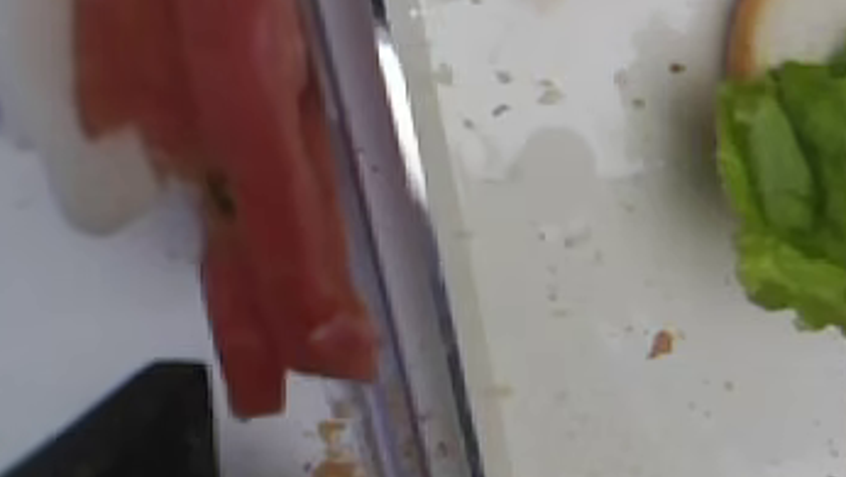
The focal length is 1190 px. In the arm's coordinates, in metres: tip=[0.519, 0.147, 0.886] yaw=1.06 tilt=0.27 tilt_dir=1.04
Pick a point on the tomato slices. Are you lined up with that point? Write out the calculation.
Tomato slices: pixel (218, 101)
Where the gripper would land: (370, 108)
Error right in the picture ~ -0.026 m
Error up in the picture ~ 0.024 m
Picture right, in the arm's axes = (cos(yaw), sin(yaw)) = (cos(1.06), sin(1.06)) = (0.489, 0.872)
Picture up, in the arm's axes = (-sin(yaw), cos(yaw)) = (-0.872, 0.489)
Move = error right * picture right + error up * picture up = -0.026 * (0.489, 0.872) + 0.024 * (-0.872, 0.489) = (-0.034, -0.011) m
New position = tip + move = (0.519, 0.147) + (-0.034, -0.011) = (0.485, 0.136) m
Distance to move = sqrt((-0.034)**2 + (-0.011)**2) = 0.036 m
Lined up (within 0.02 m)? 0.036 >= 0.02, so no
